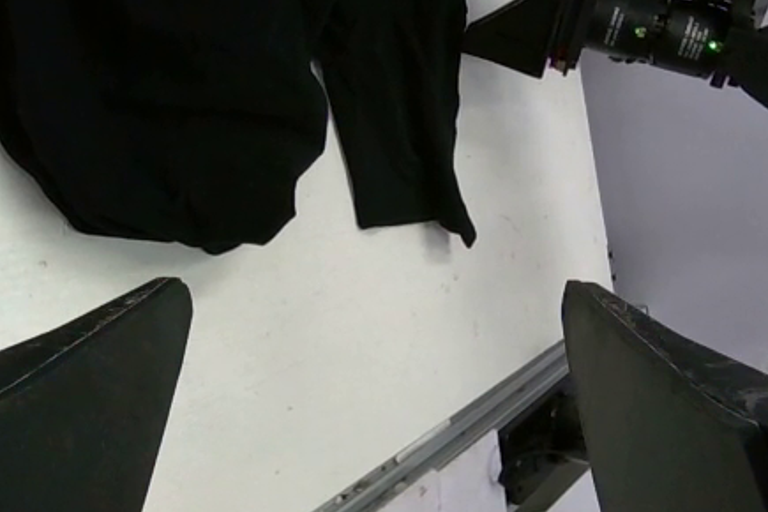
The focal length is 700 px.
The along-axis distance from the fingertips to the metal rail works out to 0.12 metres.
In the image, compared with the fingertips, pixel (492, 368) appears lower.
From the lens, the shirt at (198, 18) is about 0.33 metres away.
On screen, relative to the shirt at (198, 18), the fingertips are lower.
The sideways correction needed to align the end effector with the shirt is 0.09 metres to the left.
